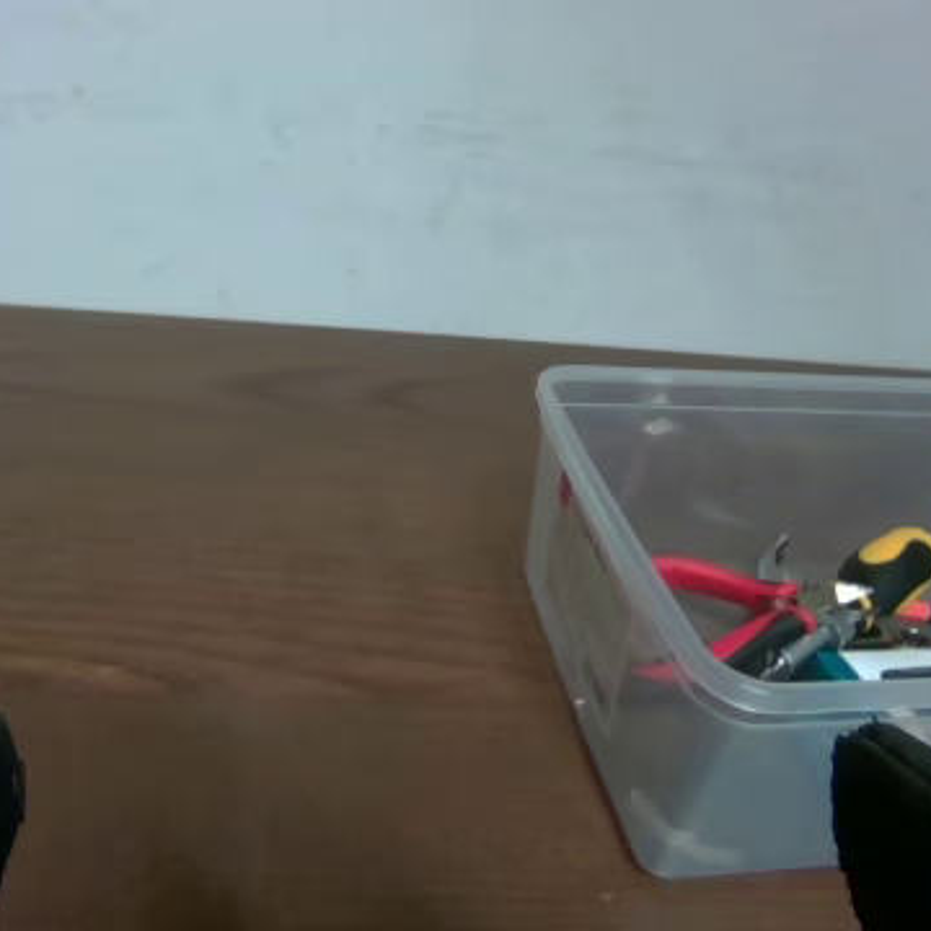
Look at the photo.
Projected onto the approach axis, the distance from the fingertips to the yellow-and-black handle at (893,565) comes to 9.1in.
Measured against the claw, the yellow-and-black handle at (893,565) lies right.
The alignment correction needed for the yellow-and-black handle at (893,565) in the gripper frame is 7.8in to the right and 4.8in down.
